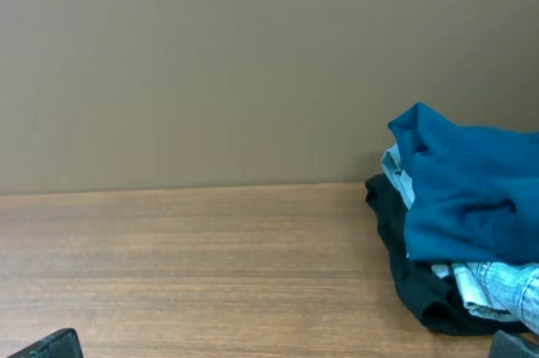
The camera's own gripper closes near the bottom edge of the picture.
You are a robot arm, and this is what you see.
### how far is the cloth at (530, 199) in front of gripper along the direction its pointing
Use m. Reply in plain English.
Measured along the approach axis, the fingertips are short of the cloth at (530, 199) by 0.209 m.

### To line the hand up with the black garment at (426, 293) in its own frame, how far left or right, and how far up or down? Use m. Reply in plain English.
In the end effector's frame, pointing the fingers straight at the black garment at (426, 293) calls for a shift of 0.107 m to the right and 0.145 m down.

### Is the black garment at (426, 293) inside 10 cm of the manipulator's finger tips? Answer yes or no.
No

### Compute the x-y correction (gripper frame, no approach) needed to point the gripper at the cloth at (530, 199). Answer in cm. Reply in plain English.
The in-plane displacement from the gripper axis to the cloth at (530, 199) amounts to 17.2 cm to the right and 5.8 cm down.

